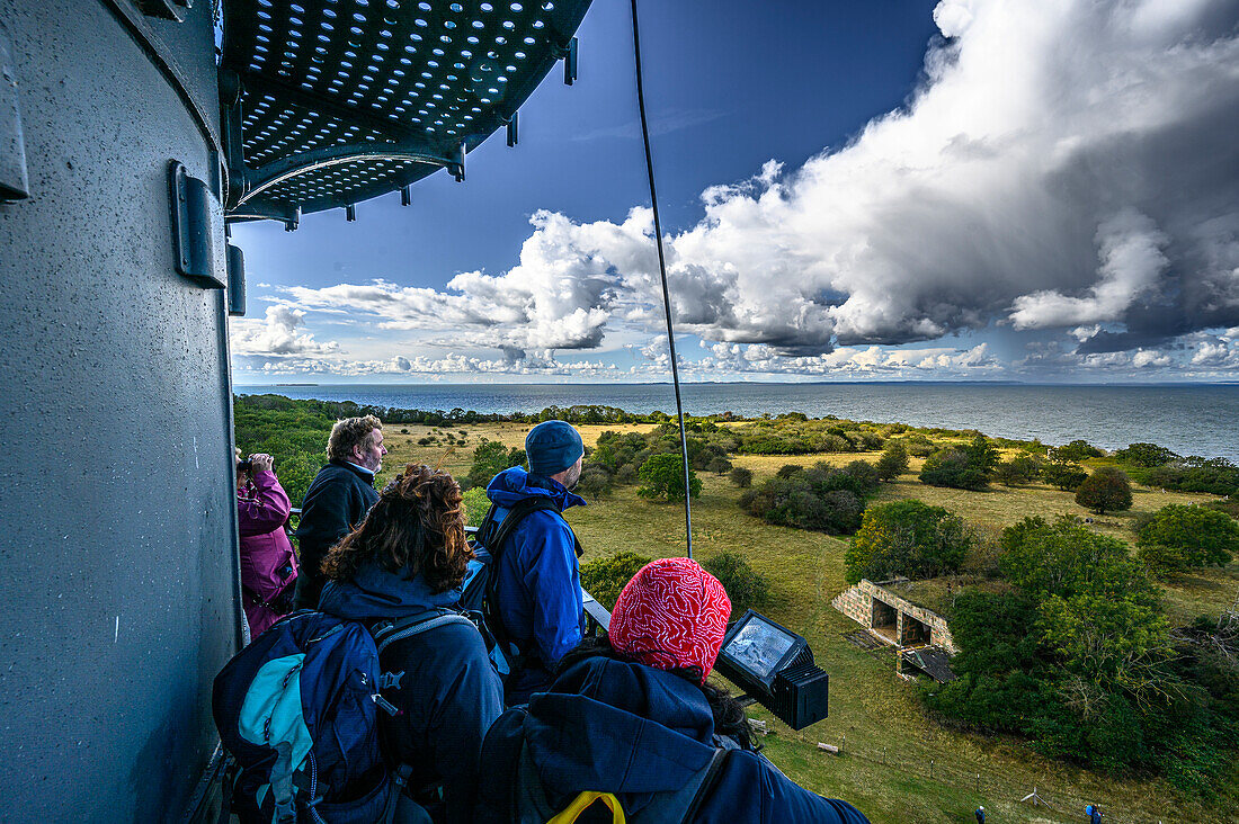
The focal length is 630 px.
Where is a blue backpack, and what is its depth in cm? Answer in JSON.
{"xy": [306, 726], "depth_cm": 120.9}
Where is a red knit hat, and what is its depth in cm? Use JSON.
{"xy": [671, 616], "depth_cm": 111.9}
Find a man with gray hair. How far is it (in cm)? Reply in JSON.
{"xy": [338, 500], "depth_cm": 209.9}
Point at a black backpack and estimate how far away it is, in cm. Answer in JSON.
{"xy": [490, 582], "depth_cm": 176.9}
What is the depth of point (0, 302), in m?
0.801
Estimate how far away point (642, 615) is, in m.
1.133
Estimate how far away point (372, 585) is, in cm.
133.6
